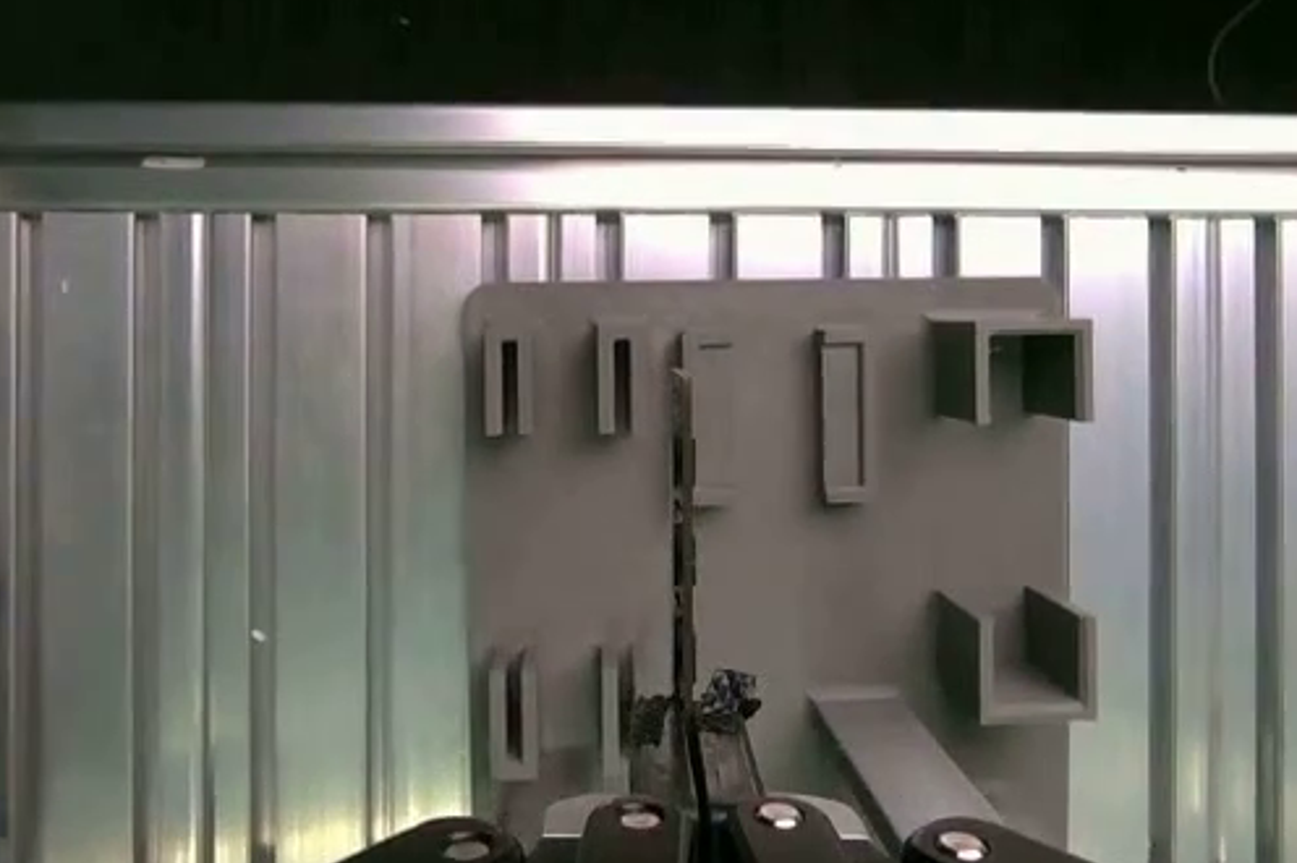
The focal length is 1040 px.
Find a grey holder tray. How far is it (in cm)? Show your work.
Pixel: (879, 435)
Edge pixels: (469, 564), (1065, 556)
Span in pixels = √((1065 - 469)² + (564 - 556)²) = 596 px
Real span ≈ 20.7 cm
Distance from the camera = focal length · real span / span in pixels = 1040 · 20.7 / 596 = 36.1 cm
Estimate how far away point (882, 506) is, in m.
0.357
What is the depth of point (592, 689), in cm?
35.3
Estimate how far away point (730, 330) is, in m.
0.355
